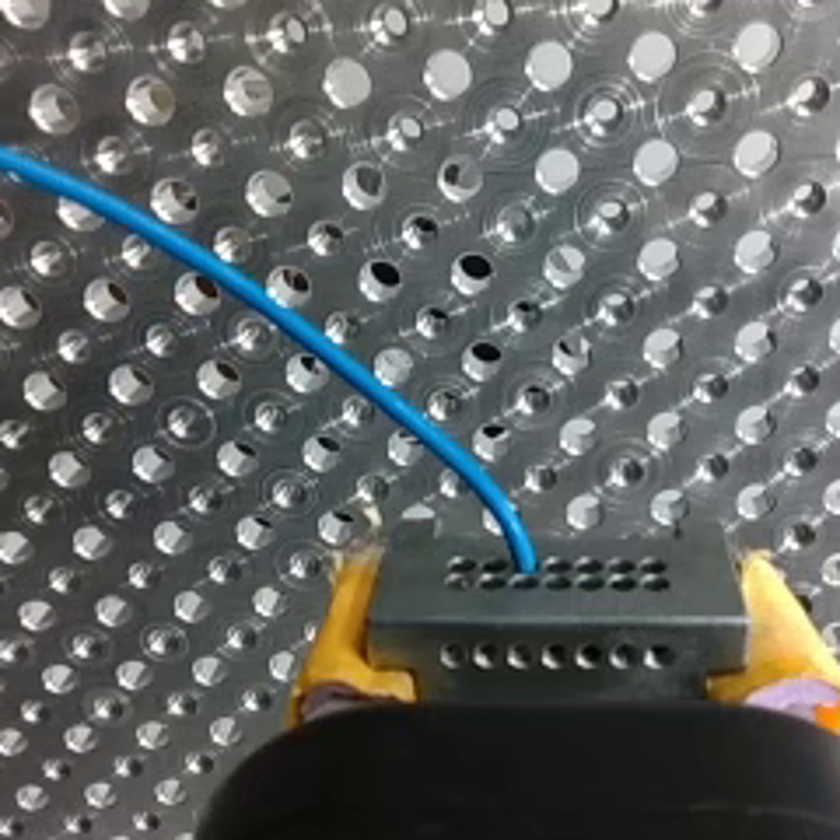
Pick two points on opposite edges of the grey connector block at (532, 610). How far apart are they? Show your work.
Real size ≈ 4.1 cm
Edge pixels: (372, 610), (743, 610)
Size in pixels = 743 − 372 = 371 px
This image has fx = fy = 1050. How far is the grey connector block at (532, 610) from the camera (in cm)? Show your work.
Depth = focal length × real size ÷ size in pixels = 1050 × 4.1 ÷ 371 = 11.6 cm
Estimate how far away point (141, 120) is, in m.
0.213
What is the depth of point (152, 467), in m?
0.250
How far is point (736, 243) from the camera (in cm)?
22.1
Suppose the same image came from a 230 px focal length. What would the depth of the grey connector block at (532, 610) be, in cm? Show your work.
Depth = focal length × real size ÷ size in pixels = 230 × 4.1 ÷ 371 = 2.5 cm
